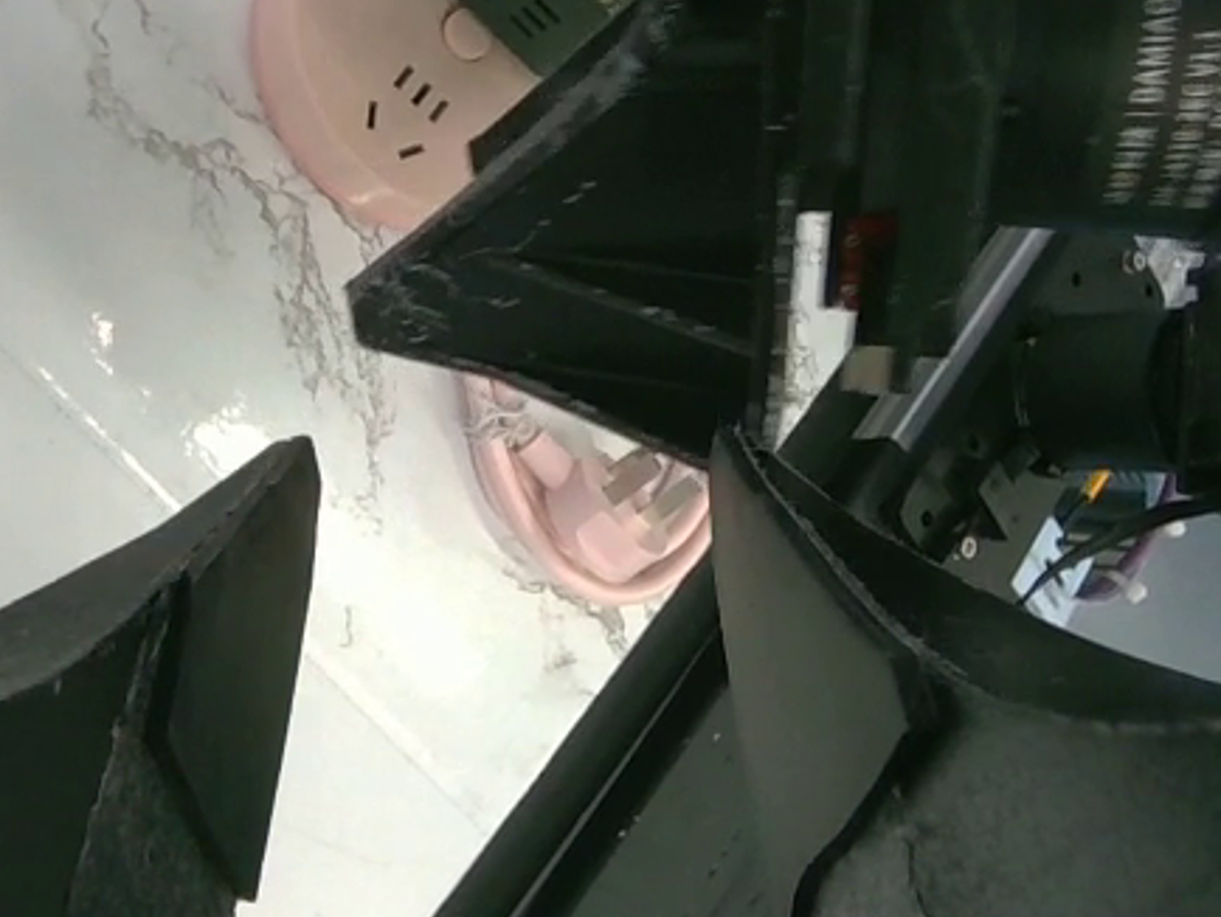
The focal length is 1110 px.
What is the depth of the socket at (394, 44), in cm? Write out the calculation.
Physical size ≈ 6.0 cm
Edge pixels: (260, 86), (478, 18)
Apparent size = √((478 − 260)² + (86 − 18)²) = 228 px
Depth = focal length × physical size ÷ apparent size = 1110 × 6.0 ÷ 228 = 29.2 cm
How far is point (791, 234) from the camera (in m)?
0.14
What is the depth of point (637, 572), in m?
0.35
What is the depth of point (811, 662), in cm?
9.8
